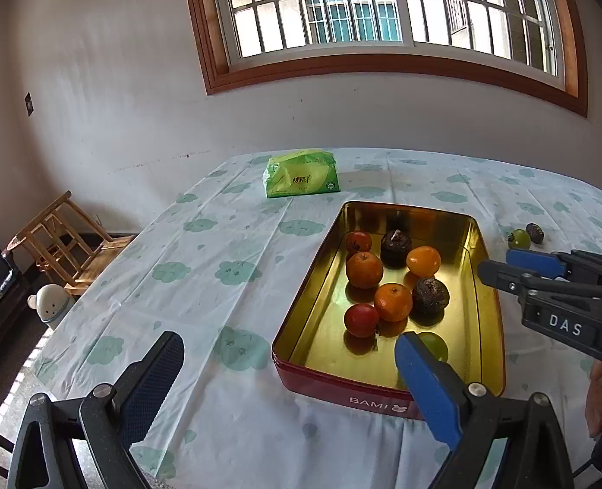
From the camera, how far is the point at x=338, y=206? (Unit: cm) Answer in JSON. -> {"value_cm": 43.3}
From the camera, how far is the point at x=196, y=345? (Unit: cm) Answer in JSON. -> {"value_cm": 24.2}
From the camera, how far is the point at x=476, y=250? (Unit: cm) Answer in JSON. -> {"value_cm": 26.6}
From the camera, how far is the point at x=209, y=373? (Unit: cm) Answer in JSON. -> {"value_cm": 21.4}
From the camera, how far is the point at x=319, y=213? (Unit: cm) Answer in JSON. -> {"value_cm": 42.2}
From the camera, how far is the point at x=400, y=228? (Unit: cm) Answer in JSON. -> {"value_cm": 33.7}
